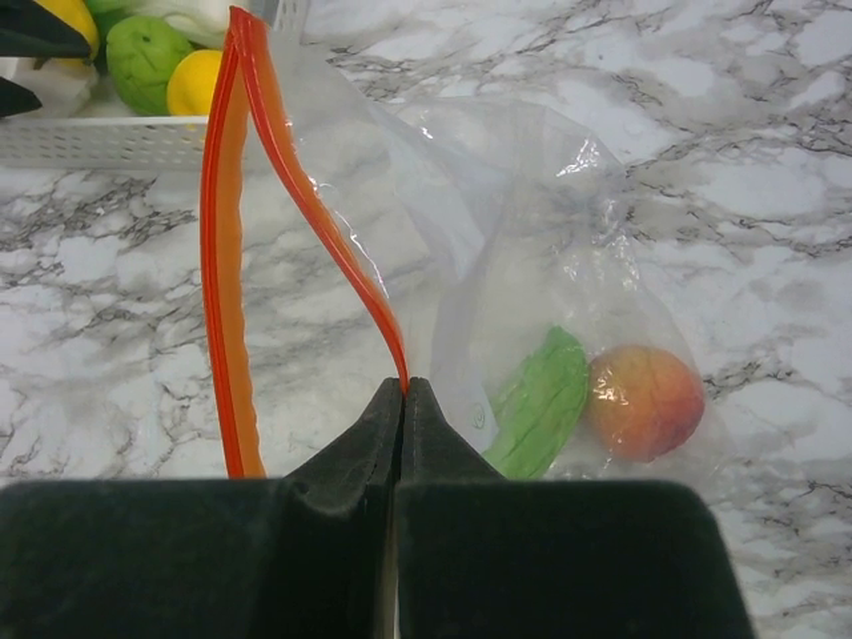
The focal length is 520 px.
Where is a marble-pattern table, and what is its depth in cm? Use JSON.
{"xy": [746, 108], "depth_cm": 36.1}
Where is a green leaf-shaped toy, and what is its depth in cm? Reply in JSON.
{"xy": [539, 406], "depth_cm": 31.9}
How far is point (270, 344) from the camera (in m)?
0.38
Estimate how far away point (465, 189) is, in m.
0.37
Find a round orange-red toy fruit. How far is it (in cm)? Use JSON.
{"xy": [642, 401], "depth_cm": 31.7}
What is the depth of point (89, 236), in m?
0.43
